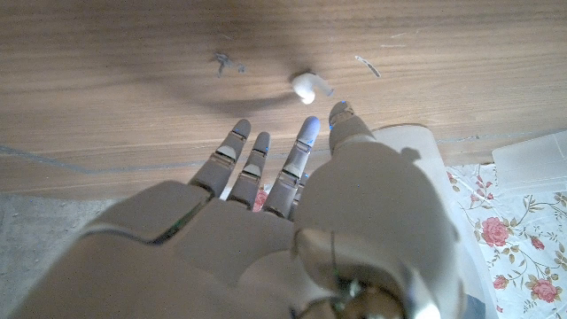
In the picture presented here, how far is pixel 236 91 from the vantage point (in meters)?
0.17

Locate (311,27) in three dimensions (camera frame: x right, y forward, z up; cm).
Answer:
(1.5, 11.7, 7.7)

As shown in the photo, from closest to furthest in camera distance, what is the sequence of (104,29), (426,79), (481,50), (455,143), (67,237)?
1. (104,29)
2. (481,50)
3. (426,79)
4. (455,143)
5. (67,237)

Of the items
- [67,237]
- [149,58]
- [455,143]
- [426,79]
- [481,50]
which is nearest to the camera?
[149,58]

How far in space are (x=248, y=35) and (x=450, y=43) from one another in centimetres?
14.3

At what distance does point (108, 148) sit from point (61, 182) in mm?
215

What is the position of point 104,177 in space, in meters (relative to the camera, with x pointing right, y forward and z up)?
(-0.331, 0.356, -0.019)

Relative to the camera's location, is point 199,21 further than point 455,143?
No

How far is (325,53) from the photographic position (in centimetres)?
13.7

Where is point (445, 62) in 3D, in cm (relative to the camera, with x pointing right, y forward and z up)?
(12.9, 16.0, 7.8)

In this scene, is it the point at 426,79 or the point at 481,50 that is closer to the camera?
the point at 481,50

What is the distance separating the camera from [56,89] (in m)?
0.14

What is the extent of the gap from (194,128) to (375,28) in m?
0.19

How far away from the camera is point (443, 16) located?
4.71 inches

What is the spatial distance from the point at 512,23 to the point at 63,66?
294mm

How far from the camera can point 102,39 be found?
0.11m

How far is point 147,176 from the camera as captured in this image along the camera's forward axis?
38.1 cm

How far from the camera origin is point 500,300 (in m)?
0.56

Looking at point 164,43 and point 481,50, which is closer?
point 164,43

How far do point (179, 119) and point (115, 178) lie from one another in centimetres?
27.9

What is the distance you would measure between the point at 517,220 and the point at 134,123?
0.99 metres

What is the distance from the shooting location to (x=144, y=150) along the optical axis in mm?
264

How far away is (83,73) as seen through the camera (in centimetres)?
13.3
